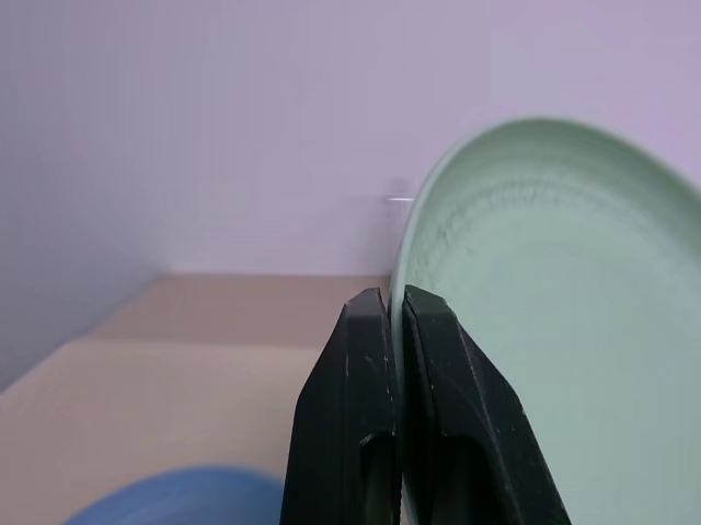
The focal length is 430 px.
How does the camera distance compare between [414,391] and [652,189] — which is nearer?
[414,391]

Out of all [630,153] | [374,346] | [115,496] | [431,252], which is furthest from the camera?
[115,496]

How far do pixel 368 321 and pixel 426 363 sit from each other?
0.52 inches

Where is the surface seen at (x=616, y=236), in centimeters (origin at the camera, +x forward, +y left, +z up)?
(17.0, -10.5, 1.1)

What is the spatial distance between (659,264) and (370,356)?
161 mm

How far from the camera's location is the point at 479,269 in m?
0.139

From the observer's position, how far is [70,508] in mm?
287

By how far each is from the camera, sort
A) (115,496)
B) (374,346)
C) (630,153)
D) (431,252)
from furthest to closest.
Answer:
(115,496), (630,153), (431,252), (374,346)

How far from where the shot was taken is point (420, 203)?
13.0cm

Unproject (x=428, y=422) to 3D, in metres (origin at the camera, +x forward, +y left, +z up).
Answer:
(0.063, -0.011, -0.023)

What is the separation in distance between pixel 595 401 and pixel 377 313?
0.098 meters

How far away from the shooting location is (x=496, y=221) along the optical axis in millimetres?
148

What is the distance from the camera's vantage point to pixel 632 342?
0.507 feet

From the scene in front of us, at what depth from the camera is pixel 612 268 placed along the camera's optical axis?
16.5 centimetres

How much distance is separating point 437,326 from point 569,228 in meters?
0.111

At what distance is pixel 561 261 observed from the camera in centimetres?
15.5

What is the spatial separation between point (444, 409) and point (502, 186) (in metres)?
0.110

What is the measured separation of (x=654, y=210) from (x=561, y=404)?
0.330 ft

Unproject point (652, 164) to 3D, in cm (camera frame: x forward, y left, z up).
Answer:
(17.2, -12.1, 4.0)

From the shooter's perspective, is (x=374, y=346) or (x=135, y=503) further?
(x=135, y=503)

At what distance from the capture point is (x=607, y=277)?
16.2cm

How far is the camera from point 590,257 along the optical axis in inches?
6.37

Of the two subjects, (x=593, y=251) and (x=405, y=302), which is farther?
(x=593, y=251)
